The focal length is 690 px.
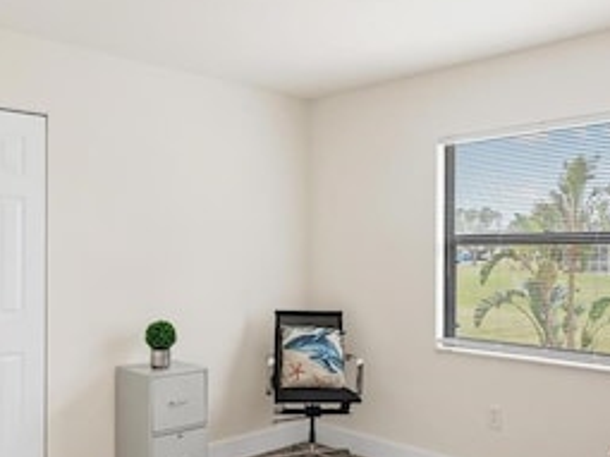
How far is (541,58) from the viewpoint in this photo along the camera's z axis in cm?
391

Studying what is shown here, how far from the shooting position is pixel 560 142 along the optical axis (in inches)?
155

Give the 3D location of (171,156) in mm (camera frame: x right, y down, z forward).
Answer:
(-853, -446, 4339)

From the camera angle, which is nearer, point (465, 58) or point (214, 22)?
point (214, 22)

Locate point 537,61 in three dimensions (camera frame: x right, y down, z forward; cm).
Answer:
(128, -92, 393)

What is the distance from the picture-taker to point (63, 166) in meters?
3.82

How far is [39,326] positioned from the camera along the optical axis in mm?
3676

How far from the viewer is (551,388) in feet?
12.4

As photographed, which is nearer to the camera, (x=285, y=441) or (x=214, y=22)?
(x=214, y=22)

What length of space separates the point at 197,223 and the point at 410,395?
179 centimetres

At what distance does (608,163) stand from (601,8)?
0.83 meters

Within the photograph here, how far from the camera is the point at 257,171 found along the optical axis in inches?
191

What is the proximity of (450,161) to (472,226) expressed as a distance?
0.44 meters

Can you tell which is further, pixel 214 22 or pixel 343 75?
pixel 343 75

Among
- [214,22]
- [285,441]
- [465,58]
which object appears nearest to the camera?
[214,22]

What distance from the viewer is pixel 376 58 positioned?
4.14 metres

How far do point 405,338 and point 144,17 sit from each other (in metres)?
2.53

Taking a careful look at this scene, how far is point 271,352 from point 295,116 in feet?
5.74

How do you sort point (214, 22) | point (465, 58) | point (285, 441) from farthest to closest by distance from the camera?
point (285, 441) → point (465, 58) → point (214, 22)

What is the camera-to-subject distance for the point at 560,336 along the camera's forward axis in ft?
12.8

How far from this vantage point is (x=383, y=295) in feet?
15.3

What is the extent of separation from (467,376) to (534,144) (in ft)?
4.68

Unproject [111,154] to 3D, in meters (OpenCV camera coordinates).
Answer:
(-1.15, -0.43, 4.03)
